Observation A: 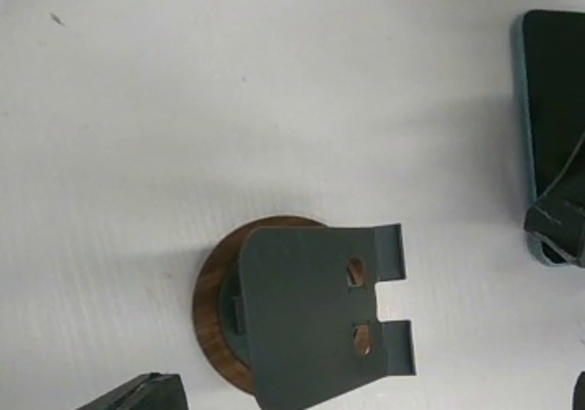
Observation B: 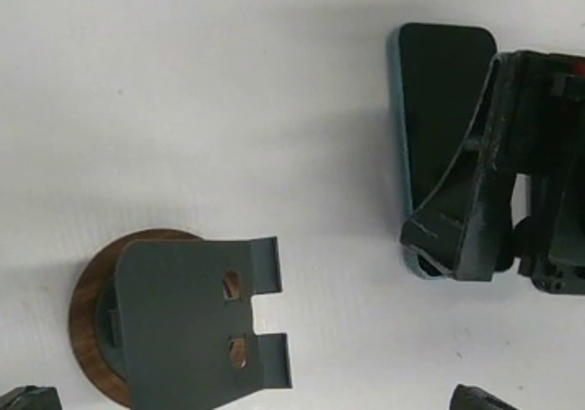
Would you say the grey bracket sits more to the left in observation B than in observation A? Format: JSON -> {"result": "yes"}
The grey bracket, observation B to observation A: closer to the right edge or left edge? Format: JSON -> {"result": "right edge"}
